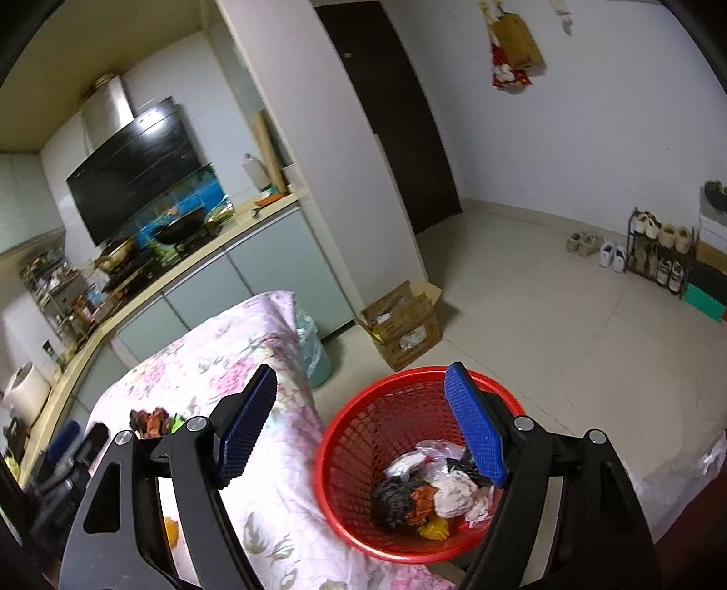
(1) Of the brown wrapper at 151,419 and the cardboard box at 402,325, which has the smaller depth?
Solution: the brown wrapper
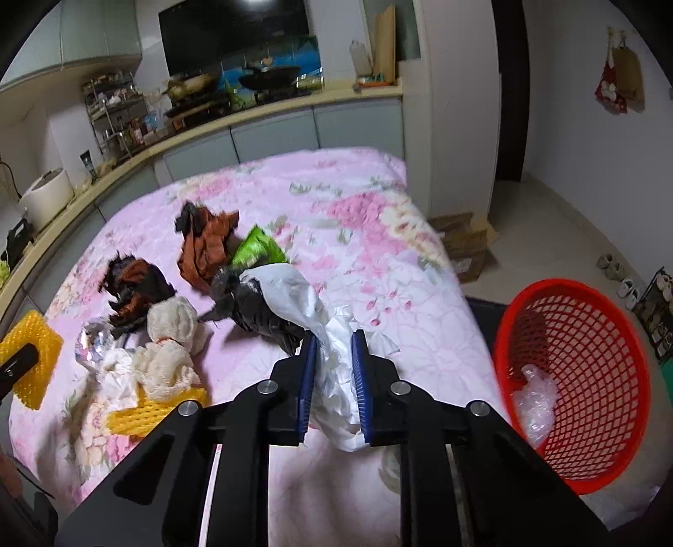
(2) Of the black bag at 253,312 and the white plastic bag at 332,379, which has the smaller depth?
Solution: the white plastic bag
